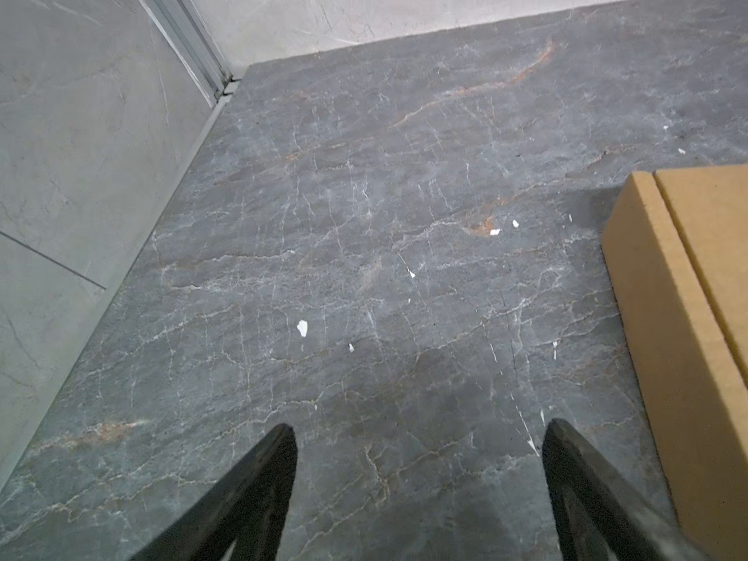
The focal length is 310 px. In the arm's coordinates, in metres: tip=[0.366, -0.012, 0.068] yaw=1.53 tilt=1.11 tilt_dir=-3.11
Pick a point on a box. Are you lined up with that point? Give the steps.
Box: at (736, 248)
Where the gripper would land if lowered vertically: (438, 467)
Offset right in the image ≈ 0.123 m
Offset up in the image ≈ 0.060 m
Image right, in the arm's axes = (cos(yaw), sin(yaw)) = (cos(1.53), sin(1.53)) = (0.041, 0.999)
Image up, in the arm's axes = (-sin(yaw), cos(yaw)) = (-0.999, 0.041)
Move = offset right · image right + offset up · image up = 0.123 · (0.041, 0.999) + 0.060 · (-0.999, 0.041) = (-0.055, 0.125) m
Goal = tip + move = (0.366, -0.012) + (-0.055, 0.125) = (0.311, 0.113) m
Distance to move = √((-0.055)² + 0.125²) = 0.137 m
Lined up (within 0.02 m)? 0.137 ≥ 0.02, so no
